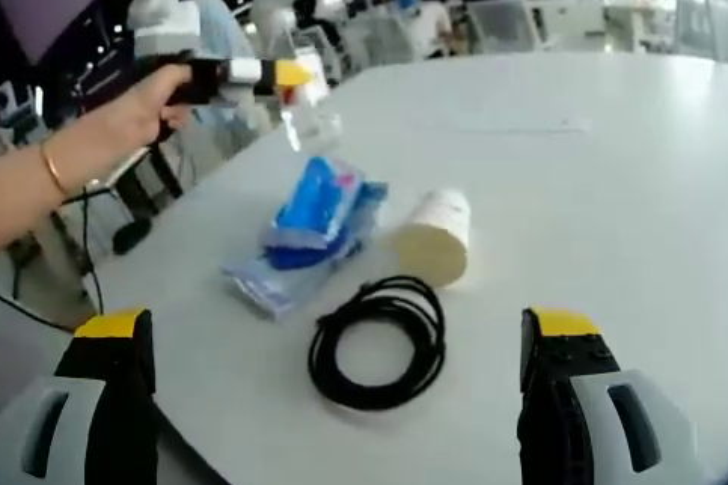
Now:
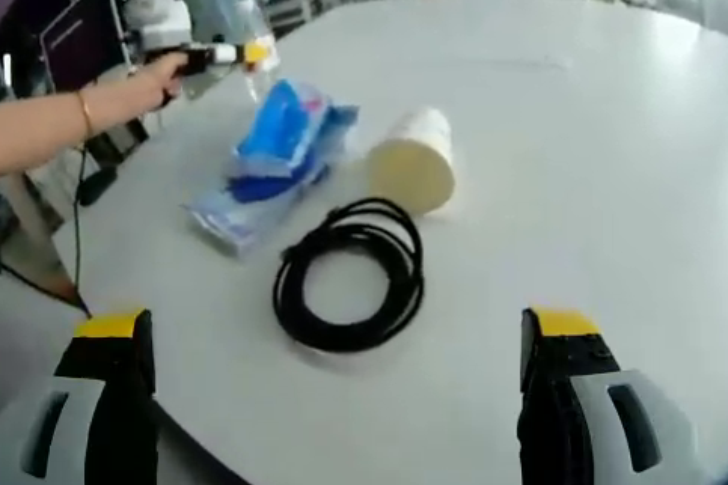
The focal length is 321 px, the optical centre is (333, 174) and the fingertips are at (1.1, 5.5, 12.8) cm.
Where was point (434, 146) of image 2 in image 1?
[450, 229]
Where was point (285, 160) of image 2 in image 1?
[321, 233]
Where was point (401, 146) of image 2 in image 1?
[422, 230]
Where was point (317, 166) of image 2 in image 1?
[350, 241]
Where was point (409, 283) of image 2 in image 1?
[432, 351]
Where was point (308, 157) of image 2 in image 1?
[341, 232]
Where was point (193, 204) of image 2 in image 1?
[232, 268]
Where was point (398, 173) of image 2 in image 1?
[421, 254]
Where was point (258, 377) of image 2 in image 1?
[292, 430]
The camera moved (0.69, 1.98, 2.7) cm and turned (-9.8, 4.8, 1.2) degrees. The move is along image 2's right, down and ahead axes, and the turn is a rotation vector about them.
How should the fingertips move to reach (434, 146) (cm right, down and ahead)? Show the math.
In image 1: (450, 229)
Lens distortion: too large to triangulate
Depth ≈ 22.0 cm
Right of the camera ≈ 7.2 cm
Down from the camera ≈ -2.0 cm
Offset = (right, down, depth) − fingertips = (7.2, -2.0, 22.0) − (1.1, 5.5, 12.8) = (6.1, -7.5, 9.2) cm
Would the fingertips close on that exact spot? no
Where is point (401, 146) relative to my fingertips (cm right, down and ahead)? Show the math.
In image 1: (422, 230)
Lens distortion: too large to triangulate
Depth ≈ 22.7 cm
Right of the camera = (x − centre x) × depth ÷ focal length = (401 − 333) × 22.7 ÷ 321 = 4.8 cm
Down from the camera = (y − centre y) × depth ÷ focal length = (146 − 174) × 22.7 ÷ 321 = -2.0 cm
Offset = (right, down, depth) − fingertips = (4.8, -2.0, 22.7) − (1.1, 5.5, 12.8) = (3.7, -7.5, 9.9) cm
Would the fingertips close on that exact spot? no
